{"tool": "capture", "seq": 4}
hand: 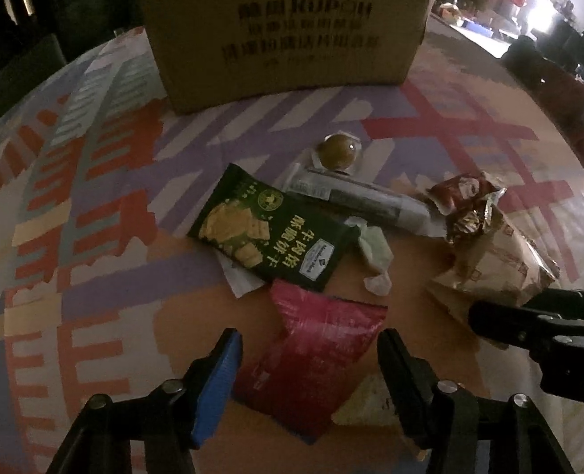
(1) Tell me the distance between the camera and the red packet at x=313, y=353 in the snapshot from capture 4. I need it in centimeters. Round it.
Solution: In camera coordinates, the red packet at x=313, y=353 in the snapshot from capture 4 has a depth of 11 cm.
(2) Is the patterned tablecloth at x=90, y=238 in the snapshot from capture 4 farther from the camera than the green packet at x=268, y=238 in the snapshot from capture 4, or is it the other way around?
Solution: From the camera's viewpoint, the farther of the patterned tablecloth at x=90, y=238 in the snapshot from capture 4 and the green packet at x=268, y=238 in the snapshot from capture 4 is the patterned tablecloth.
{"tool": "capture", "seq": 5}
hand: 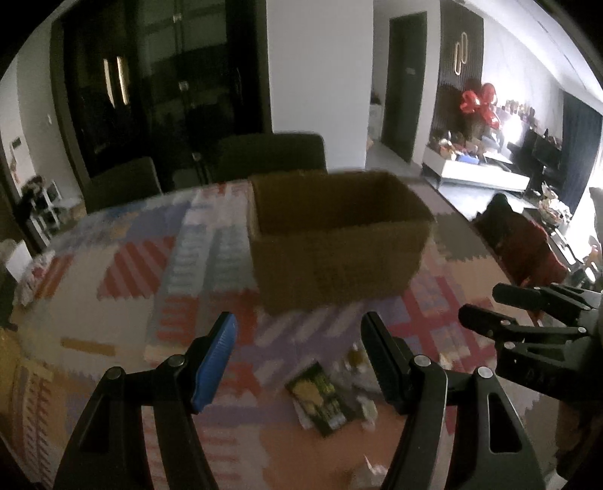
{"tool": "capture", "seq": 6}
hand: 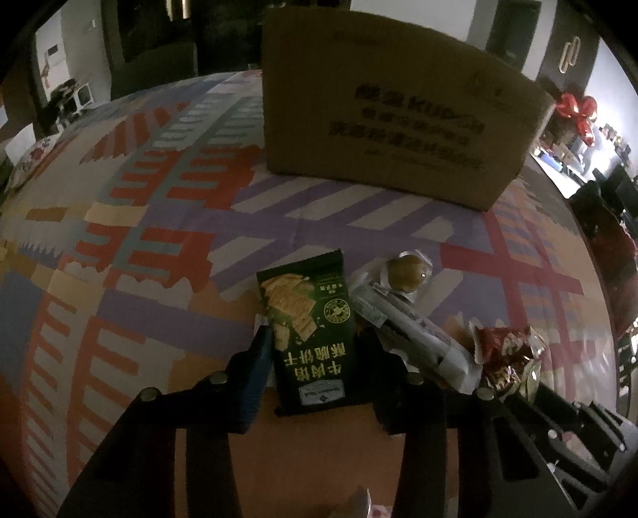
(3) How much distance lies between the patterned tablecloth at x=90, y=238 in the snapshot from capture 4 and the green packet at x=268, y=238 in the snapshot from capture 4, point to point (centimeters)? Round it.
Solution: The distance from the patterned tablecloth at x=90, y=238 in the snapshot from capture 4 to the green packet at x=268, y=238 in the snapshot from capture 4 is 14 cm.
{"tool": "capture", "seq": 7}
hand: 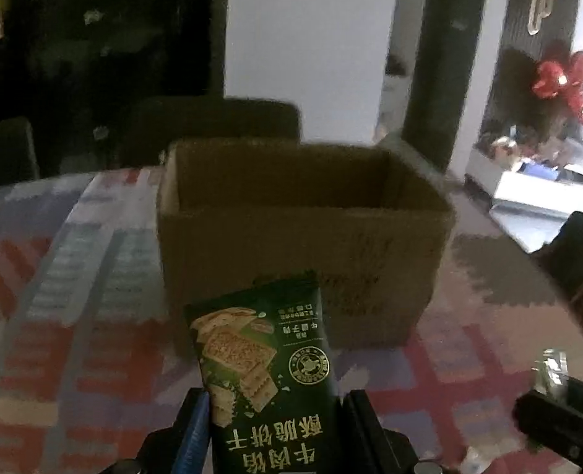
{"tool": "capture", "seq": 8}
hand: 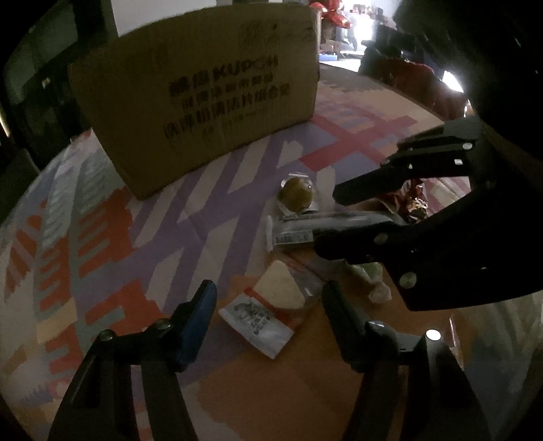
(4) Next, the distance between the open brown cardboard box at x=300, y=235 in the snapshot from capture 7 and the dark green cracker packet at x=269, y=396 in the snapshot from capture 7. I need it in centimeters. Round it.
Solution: The dark green cracker packet at x=269, y=396 in the snapshot from capture 7 lies at a distance from the open brown cardboard box at x=300, y=235 in the snapshot from capture 7 of about 16 cm.
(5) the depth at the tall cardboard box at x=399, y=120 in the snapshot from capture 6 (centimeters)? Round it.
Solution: The z-distance from the camera to the tall cardboard box at x=399, y=120 in the snapshot from capture 6 is 15 cm.
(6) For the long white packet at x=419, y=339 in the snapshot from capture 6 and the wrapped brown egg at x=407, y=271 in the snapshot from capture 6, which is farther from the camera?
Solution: Ranking the long white packet at x=419, y=339 in the snapshot from capture 6 and the wrapped brown egg at x=407, y=271 in the snapshot from capture 6 by depth, the farther comes out as the wrapped brown egg.
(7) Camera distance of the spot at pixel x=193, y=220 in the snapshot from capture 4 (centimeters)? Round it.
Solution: The z-distance from the camera to the spot at pixel x=193, y=220 in the snapshot from capture 4 is 17 cm.
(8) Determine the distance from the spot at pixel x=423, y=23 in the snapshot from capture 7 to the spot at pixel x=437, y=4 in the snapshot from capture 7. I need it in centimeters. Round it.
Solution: The distance from the spot at pixel x=423, y=23 in the snapshot from capture 7 to the spot at pixel x=437, y=4 in the snapshot from capture 7 is 27 cm.
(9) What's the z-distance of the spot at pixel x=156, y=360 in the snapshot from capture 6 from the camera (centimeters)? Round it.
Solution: The spot at pixel x=156, y=360 in the snapshot from capture 6 sits 12 cm from the camera.
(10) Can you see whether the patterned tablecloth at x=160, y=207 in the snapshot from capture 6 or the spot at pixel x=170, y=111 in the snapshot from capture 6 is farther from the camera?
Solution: Comparing the patterned tablecloth at x=160, y=207 in the snapshot from capture 6 with the spot at pixel x=170, y=111 in the snapshot from capture 6, the object at greater depth is the spot at pixel x=170, y=111 in the snapshot from capture 6.
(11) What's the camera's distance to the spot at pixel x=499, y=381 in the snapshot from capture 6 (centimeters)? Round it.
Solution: From the lens, the spot at pixel x=499, y=381 in the snapshot from capture 6 is about 11 cm away.
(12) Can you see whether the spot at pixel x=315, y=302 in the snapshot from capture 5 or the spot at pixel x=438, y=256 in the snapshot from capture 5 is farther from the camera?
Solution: Comparing how far the spot at pixel x=315, y=302 in the snapshot from capture 5 and the spot at pixel x=438, y=256 in the snapshot from capture 5 are from the camera, the farther is the spot at pixel x=438, y=256 in the snapshot from capture 5.
